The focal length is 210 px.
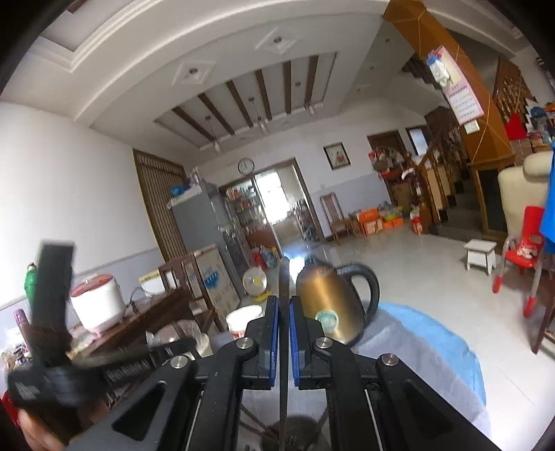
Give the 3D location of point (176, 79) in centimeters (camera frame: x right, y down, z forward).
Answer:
(-108.8, -173.5, 154.2)

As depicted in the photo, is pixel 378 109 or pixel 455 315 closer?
pixel 455 315

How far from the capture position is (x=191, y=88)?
71.41 inches

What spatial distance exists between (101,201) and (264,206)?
11.696ft

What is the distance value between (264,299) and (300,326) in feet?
8.84

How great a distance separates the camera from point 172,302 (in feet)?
2.89

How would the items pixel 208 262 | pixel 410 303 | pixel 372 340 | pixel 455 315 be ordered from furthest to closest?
pixel 208 262
pixel 410 303
pixel 455 315
pixel 372 340

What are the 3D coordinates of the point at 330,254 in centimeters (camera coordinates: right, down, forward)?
(90.4, 17.6, 377.0)

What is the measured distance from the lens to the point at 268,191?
15.690ft

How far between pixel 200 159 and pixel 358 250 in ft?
11.97

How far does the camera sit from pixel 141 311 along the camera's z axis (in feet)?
2.28

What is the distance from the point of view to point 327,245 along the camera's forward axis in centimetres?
438.5

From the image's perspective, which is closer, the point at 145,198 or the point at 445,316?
the point at 445,316

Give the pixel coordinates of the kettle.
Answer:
[329, 304]

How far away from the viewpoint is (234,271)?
9.700ft

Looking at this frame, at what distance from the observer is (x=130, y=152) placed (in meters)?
2.17

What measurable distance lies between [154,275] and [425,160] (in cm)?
357.1

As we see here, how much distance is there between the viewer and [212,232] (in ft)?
9.55
